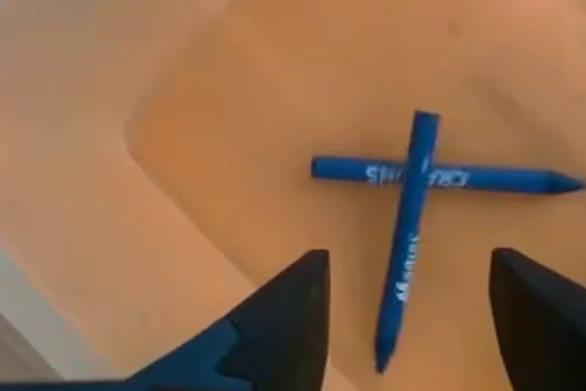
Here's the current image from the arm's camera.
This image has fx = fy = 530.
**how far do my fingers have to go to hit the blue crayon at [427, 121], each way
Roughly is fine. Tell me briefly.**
About 0.01 meters right, 0.01 meters up and 0.07 meters forward.

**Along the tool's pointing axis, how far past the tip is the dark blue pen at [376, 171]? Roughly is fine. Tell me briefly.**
0.07 meters from the fingertips.

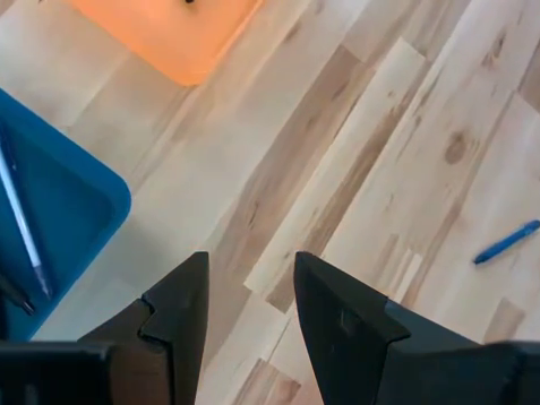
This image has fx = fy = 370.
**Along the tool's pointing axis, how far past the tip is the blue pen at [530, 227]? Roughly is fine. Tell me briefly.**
0.24 meters from the fingertips.

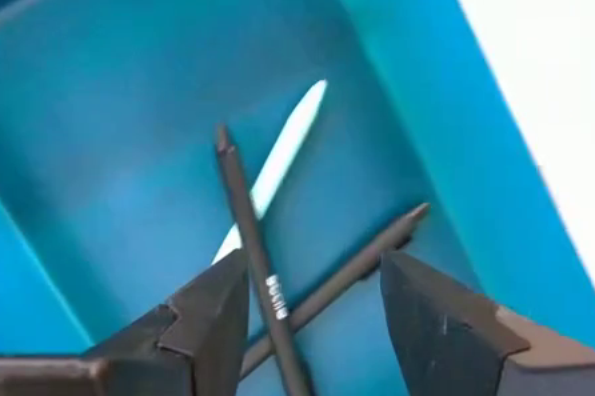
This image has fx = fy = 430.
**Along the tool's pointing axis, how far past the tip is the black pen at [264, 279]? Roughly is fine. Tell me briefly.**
0.06 meters from the fingertips.

